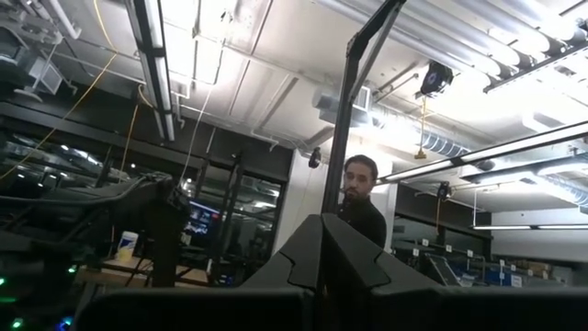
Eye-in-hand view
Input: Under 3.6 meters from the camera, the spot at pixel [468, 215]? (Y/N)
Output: N
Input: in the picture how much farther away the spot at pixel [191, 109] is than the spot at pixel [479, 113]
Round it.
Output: 1.5 meters
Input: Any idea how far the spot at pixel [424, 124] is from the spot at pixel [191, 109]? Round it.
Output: 3.2 meters
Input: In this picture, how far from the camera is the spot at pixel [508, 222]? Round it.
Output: 5.0 meters
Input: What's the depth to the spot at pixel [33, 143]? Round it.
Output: 3.9 meters
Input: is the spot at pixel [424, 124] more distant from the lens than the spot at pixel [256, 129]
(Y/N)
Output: N
